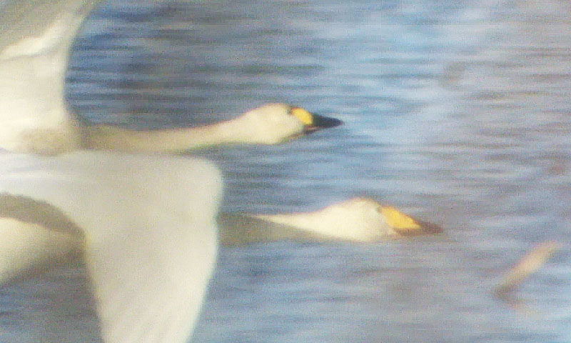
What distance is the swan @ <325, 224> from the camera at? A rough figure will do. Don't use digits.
two hundred twelve centimetres
